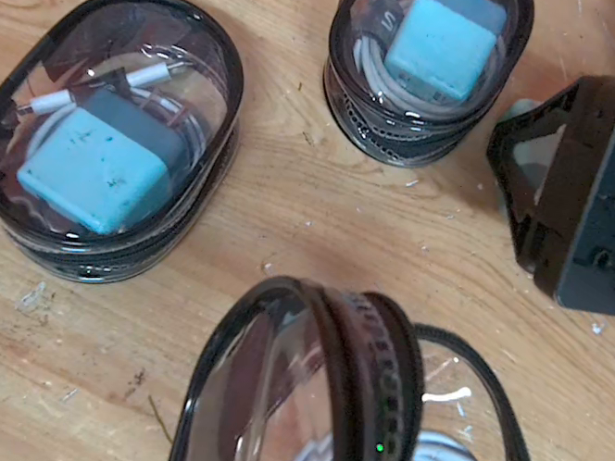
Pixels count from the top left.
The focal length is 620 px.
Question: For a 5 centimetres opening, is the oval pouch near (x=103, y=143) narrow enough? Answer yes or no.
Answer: no

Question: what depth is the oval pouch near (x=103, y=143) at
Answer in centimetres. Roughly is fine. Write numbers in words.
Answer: twenty-two centimetres

